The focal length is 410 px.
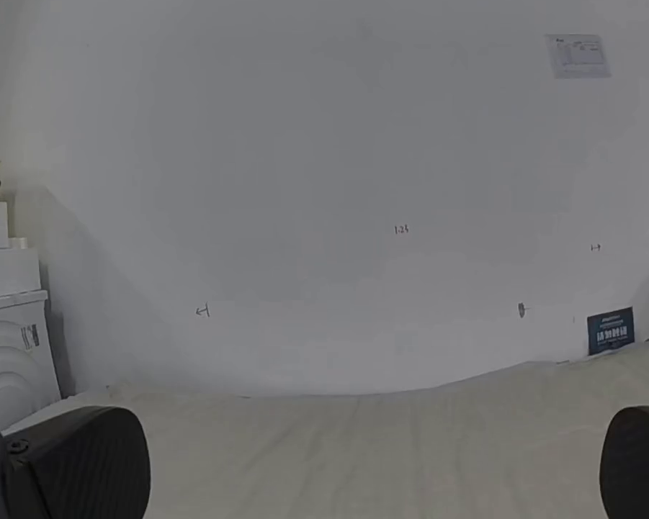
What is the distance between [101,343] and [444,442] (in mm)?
1190

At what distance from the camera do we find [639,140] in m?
1.020

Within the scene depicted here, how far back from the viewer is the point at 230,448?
839mm

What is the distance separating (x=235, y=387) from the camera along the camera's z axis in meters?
1.259

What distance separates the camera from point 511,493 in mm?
543

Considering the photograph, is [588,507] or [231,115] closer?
[588,507]

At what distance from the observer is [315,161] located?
3.900ft

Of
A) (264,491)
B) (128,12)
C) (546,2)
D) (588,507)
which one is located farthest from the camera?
(128,12)

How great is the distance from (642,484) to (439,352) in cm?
115.1

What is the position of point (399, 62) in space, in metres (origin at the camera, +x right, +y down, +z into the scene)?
(0.221, -0.602, 1.132)

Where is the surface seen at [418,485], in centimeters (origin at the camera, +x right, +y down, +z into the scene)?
(15.0, 39.4, 62.8)

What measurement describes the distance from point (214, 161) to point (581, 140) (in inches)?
45.82

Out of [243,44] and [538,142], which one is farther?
[243,44]

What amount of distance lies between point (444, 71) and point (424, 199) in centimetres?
40.7

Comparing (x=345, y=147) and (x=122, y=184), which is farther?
(x=122, y=184)

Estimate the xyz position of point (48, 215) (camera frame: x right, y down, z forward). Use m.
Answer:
(-1.076, -0.135, 1.363)

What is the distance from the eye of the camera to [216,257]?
1.251m

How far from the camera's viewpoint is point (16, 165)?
1391mm

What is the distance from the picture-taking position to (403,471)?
68.2cm

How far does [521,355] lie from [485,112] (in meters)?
0.749

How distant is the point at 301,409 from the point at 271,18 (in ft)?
3.946

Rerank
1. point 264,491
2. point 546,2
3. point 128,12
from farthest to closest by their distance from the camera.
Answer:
point 128,12 → point 546,2 → point 264,491

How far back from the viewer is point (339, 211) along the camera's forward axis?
1.185 metres
